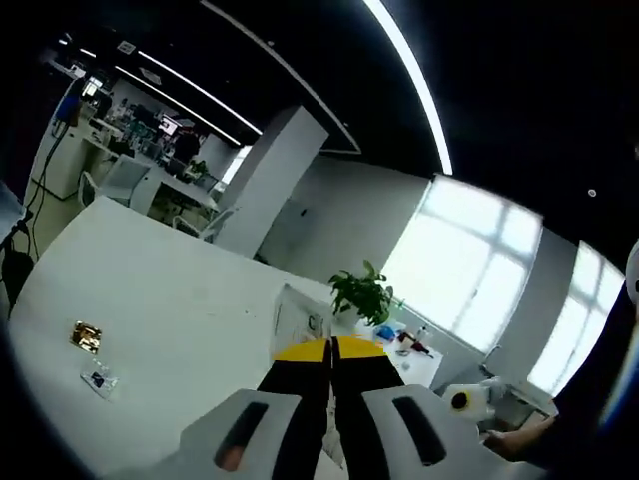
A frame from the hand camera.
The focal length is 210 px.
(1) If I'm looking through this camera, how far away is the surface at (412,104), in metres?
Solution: Approx. 1.92 metres.
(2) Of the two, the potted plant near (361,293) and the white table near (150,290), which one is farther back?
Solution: The potted plant.
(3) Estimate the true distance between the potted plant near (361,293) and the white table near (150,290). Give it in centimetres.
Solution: Approx. 93 centimetres.
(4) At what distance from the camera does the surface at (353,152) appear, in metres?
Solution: Approx. 3.58 metres.
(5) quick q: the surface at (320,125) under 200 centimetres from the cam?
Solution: No.
